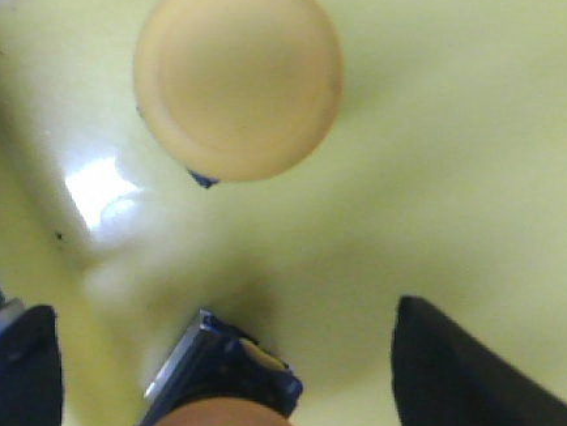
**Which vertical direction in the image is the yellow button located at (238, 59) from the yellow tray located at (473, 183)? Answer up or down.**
Up

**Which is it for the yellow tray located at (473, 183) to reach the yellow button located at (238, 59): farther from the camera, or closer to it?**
Closer

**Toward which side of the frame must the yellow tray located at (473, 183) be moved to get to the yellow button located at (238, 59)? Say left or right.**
Left

